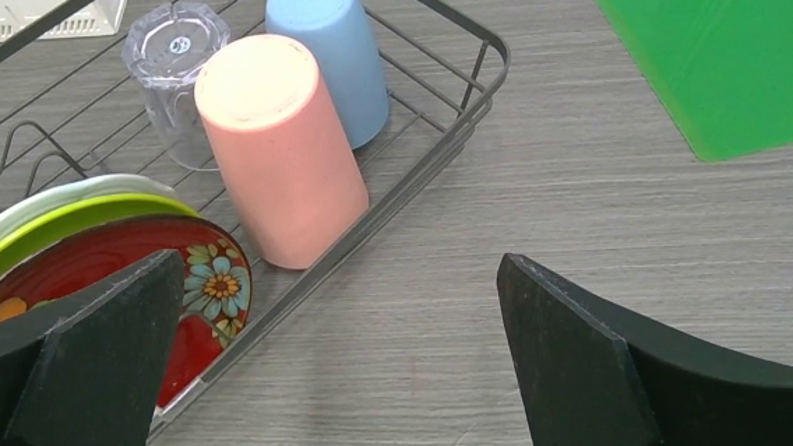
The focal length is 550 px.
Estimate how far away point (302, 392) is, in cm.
33.5
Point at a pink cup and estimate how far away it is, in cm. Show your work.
Pixel: (292, 176)
Edges: (220, 173), (340, 127)
Apparent span = √((340 − 220)² + (173 − 127)²) = 129 px
Real span ≈ 6.5 cm
Distance from the camera = focal length × real span ÷ apparent span = 550 × 6.5 ÷ 129 = 27.7 cm
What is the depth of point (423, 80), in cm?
43.7
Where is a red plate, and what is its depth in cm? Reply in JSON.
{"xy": [99, 252], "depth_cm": 24.4}
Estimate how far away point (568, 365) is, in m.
0.10
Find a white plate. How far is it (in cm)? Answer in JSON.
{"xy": [115, 183], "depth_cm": 26.7}
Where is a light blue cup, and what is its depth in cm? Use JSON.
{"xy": [313, 7], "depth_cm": 30.9}
